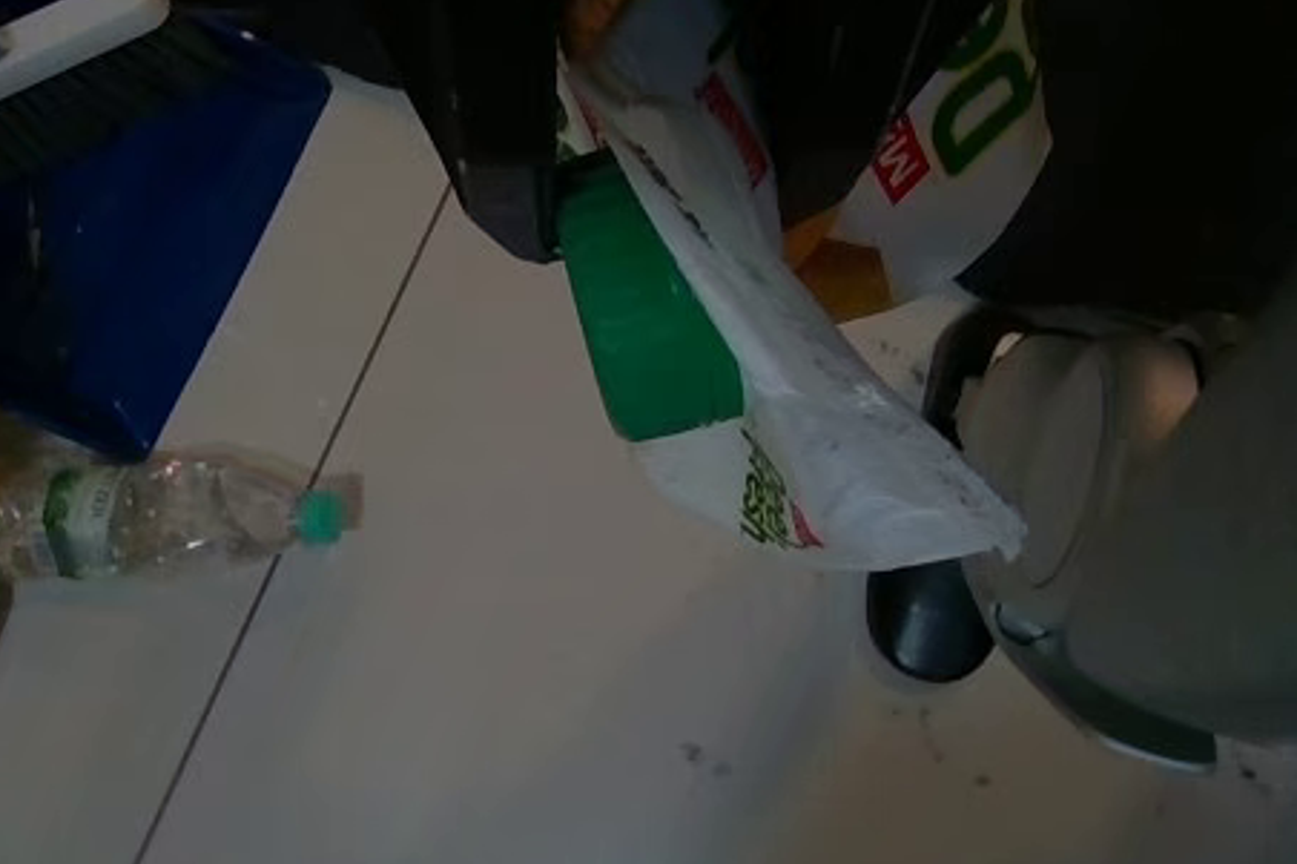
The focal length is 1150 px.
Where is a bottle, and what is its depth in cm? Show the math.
Position in the image: (93, 520)
Endpoints: (159, 458), (171, 569)
Apparent span = sqrt((171 - 159)^2 + (569 - 458)^2) = 112 px
Real span ≈ 6.1 cm
Distance from the camera = focal length * real span / apparent span = 1150 * 6.1 / 112 = 62.6 cm
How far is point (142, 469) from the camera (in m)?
0.631
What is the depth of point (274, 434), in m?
0.651
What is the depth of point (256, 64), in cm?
69.1
